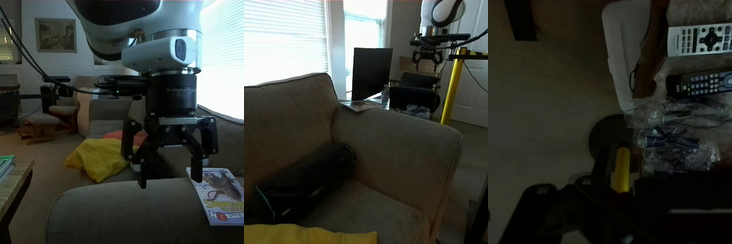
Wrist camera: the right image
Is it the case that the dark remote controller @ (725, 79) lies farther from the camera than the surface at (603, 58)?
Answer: no
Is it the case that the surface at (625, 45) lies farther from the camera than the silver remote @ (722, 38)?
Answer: yes
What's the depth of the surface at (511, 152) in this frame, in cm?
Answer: 131.7 cm
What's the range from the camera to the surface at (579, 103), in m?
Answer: 1.157 m
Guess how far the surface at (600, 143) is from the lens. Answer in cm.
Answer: 125.2 cm
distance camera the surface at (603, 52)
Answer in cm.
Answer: 102.8 cm
